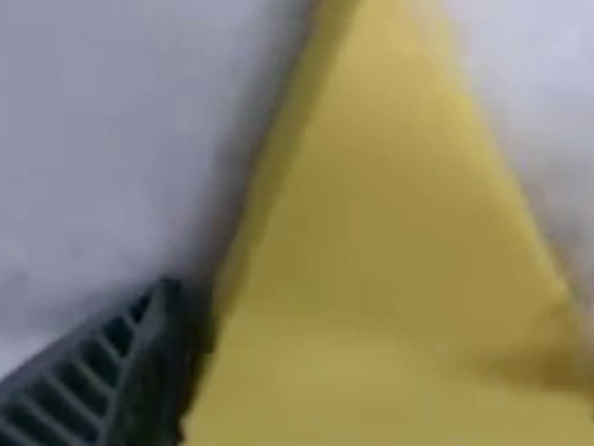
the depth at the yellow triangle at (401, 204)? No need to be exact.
approx. 11 centimetres
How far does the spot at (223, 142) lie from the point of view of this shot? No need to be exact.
approx. 10 centimetres
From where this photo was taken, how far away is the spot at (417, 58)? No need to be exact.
approx. 10 centimetres
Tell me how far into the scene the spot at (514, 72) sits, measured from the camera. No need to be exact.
approx. 10 centimetres
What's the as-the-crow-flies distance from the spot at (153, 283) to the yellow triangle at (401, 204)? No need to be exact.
approx. 3 centimetres
